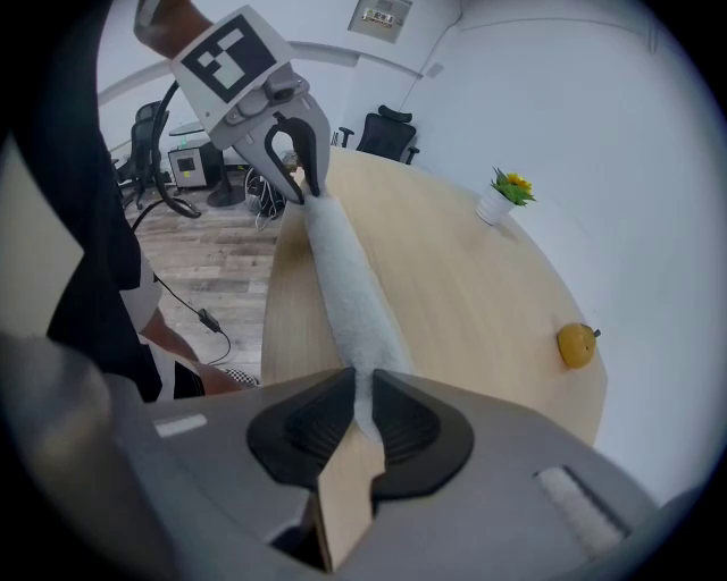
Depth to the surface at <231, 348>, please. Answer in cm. I'd say 71.8 cm.
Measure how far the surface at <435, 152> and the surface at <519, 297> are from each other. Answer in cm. Around 158.6 cm.
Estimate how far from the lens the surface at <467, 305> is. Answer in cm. Approximately 20.5 cm.
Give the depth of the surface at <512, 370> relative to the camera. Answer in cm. 16.5 cm, roughly.
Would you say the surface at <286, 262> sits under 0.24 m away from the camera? Yep
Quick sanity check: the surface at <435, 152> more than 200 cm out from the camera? Nope
